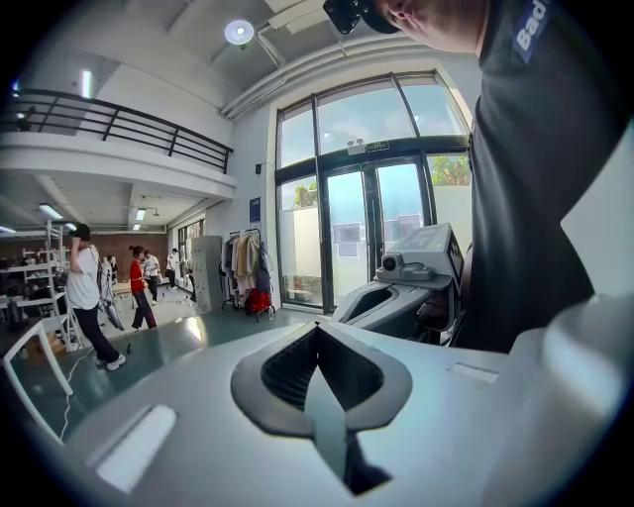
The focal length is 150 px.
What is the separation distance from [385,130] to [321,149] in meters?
0.977

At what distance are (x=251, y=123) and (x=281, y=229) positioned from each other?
232.5 cm

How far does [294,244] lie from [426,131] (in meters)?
2.519

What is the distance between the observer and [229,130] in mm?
2442

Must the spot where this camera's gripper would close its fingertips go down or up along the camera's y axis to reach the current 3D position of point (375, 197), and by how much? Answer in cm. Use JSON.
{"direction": "up", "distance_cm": 74.0}

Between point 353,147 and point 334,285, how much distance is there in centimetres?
198.4

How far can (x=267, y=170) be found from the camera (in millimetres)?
2210

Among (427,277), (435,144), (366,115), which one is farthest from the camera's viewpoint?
(366,115)

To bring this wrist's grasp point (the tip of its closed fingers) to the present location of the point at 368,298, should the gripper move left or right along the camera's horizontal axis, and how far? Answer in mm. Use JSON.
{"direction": "right", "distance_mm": 53}

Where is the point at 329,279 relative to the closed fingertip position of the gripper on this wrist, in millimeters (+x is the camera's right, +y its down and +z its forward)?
(169, 361, 2002)

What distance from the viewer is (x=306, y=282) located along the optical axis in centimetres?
231.1

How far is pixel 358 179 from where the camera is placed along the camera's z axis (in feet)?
6.147

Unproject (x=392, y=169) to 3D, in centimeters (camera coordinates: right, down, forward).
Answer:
(98.1, -105.5, 167.9)

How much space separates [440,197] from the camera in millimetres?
1454

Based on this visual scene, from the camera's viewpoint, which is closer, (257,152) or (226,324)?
(226,324)

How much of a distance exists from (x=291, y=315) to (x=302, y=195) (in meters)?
1.859

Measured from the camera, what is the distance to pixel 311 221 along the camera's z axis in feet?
7.254

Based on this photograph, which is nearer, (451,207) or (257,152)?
(451,207)

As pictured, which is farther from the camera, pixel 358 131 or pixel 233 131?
pixel 233 131

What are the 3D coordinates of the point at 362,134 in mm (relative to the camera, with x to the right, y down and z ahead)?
(638, -1660, 1755)

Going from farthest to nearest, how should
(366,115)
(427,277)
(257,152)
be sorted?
(257,152) > (366,115) > (427,277)

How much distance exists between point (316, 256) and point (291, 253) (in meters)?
0.443

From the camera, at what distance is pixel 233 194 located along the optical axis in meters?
2.536

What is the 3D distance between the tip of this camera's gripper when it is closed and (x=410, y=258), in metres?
0.123

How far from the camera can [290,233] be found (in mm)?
2372

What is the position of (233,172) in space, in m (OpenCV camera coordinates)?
(-1.647, -1.542, 2.522)

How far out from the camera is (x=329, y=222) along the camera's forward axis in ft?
6.828
